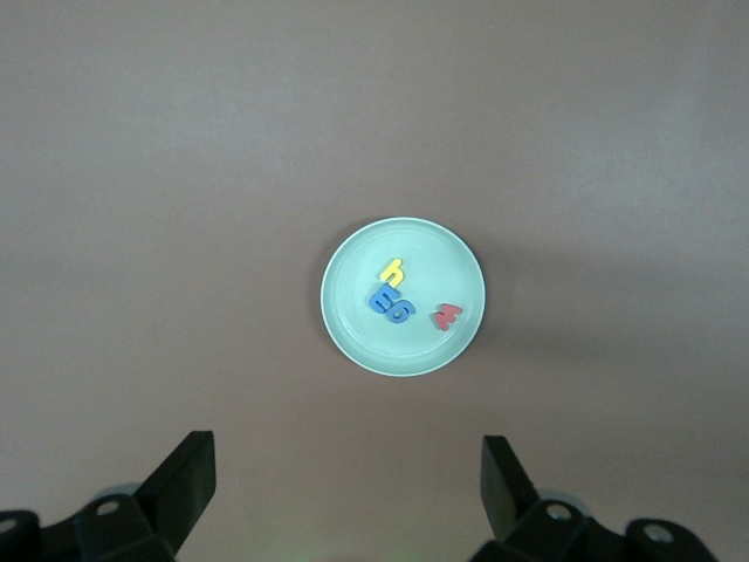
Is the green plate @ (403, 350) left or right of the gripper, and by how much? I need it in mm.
It comes to 42 mm to the right.
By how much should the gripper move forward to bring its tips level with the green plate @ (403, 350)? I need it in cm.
About 42.0 cm.
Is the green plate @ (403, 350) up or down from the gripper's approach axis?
You'd move down.
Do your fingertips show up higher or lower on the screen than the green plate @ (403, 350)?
The fingertips are lower in the photo.
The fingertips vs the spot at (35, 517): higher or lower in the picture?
The fingertips are higher in the picture.
